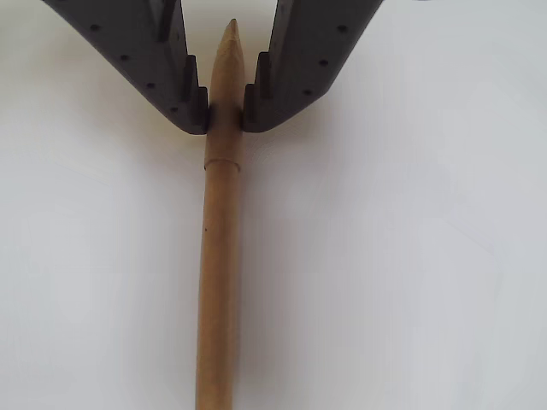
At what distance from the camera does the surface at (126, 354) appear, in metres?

I'd say 0.11 metres.

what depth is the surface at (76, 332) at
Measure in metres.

About 0.11 metres.

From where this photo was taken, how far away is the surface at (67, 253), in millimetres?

Its depth is about 113 millimetres.

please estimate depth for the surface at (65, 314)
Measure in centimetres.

It's about 11 centimetres away.

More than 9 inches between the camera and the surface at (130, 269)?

no

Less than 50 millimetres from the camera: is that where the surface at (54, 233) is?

no

